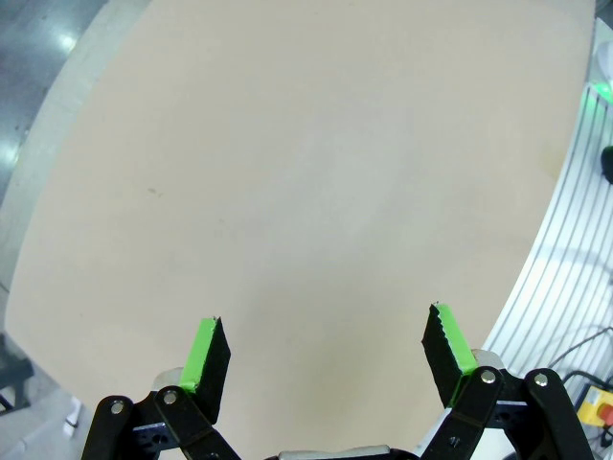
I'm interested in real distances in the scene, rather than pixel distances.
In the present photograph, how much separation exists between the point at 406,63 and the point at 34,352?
0.65 metres

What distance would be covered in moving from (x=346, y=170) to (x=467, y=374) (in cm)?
30.1

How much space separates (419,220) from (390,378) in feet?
0.60

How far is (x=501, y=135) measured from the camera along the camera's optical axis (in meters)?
0.37

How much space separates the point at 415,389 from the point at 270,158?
315mm

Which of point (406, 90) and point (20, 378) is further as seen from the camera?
point (20, 378)

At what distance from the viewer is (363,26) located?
1.223 feet

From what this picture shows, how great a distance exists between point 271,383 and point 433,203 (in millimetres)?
275

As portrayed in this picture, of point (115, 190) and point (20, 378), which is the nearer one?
point (115, 190)

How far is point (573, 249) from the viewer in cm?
49.6

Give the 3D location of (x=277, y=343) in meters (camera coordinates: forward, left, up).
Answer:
(0.374, 0.032, -0.121)

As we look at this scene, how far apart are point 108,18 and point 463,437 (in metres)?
1.94

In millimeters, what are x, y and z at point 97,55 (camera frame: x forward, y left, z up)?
(1285, 995, 856)

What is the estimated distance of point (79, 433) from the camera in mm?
1300

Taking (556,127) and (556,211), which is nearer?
(556,127)

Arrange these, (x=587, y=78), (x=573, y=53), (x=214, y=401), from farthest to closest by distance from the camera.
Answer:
(x=587, y=78), (x=573, y=53), (x=214, y=401)

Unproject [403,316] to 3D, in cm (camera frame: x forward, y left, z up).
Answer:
(37.0, -10.9, -9.1)

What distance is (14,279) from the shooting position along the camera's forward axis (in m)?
0.39

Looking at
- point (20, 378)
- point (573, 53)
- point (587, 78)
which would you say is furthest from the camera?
point (20, 378)

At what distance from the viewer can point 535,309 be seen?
500mm

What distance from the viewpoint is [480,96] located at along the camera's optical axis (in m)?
0.37

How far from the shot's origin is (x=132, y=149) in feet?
1.25

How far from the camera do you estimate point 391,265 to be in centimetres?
37.1
